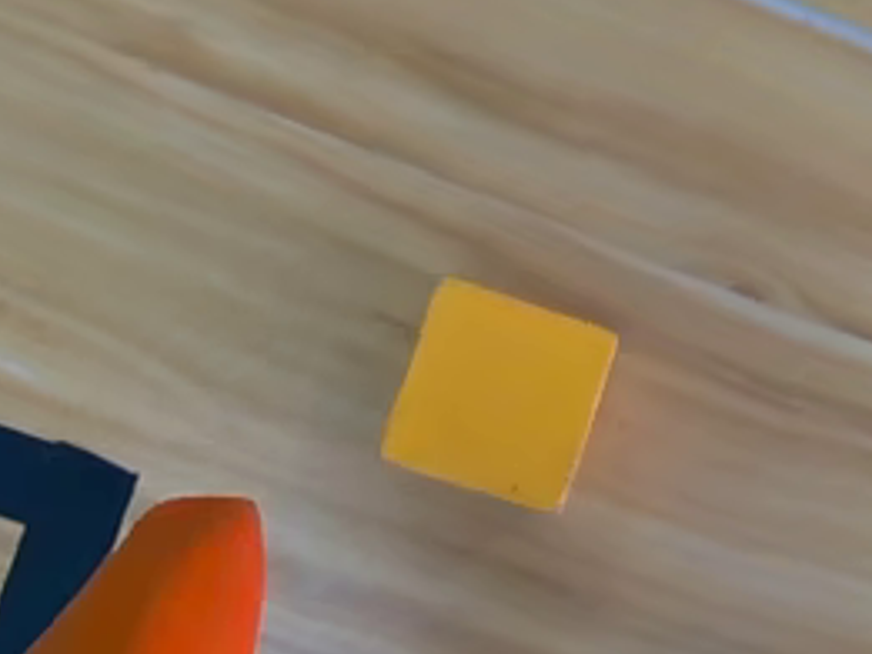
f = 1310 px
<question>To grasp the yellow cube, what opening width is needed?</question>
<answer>3.8 cm</answer>
